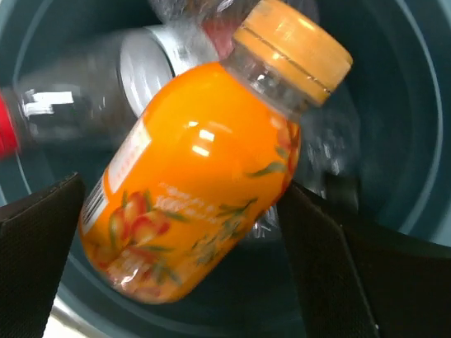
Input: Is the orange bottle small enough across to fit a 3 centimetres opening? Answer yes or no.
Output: No
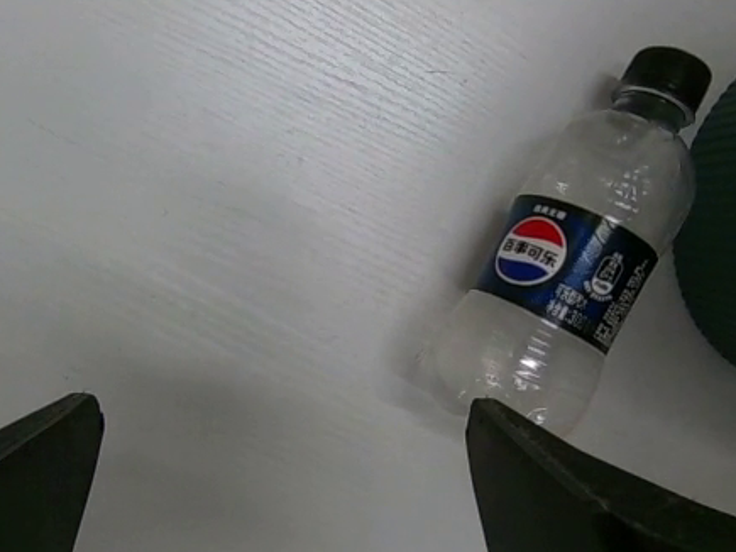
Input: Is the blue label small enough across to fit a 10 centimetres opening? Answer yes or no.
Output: Yes
